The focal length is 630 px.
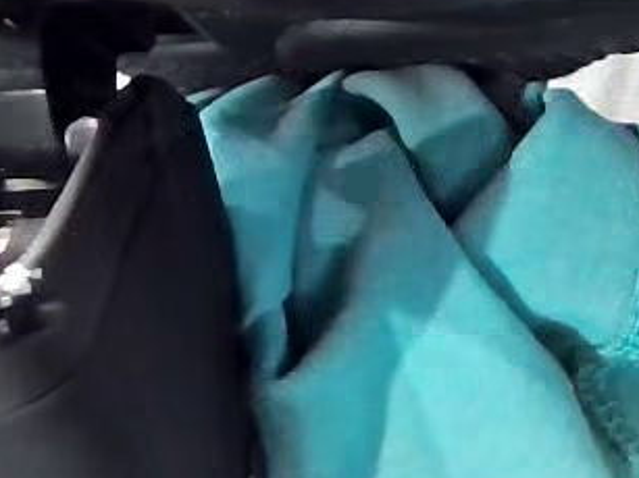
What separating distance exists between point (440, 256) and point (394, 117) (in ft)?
0.07

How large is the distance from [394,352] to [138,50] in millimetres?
47

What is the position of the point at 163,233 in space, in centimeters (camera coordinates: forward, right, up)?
(6.2, -1.6, 0.1)

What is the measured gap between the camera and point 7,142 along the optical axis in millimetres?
58

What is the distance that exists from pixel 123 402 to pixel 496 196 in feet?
0.17

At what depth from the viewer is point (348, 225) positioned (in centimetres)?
8.1

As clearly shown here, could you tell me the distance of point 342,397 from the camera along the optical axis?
0.252 ft

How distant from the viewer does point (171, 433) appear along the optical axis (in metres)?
0.07

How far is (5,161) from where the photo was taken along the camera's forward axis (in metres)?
0.06

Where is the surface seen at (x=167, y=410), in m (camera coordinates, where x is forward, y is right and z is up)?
(0.064, -0.015, -0.017)

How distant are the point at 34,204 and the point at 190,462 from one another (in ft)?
0.10

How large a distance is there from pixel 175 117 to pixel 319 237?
26 mm

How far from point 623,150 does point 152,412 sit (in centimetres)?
6.8

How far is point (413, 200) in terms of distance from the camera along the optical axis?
0.265 feet

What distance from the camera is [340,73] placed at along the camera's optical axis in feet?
0.28

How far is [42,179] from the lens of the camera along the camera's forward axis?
2.38 inches

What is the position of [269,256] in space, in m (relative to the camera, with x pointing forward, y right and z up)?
(0.080, -0.006, -0.002)

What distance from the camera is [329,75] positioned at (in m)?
0.09
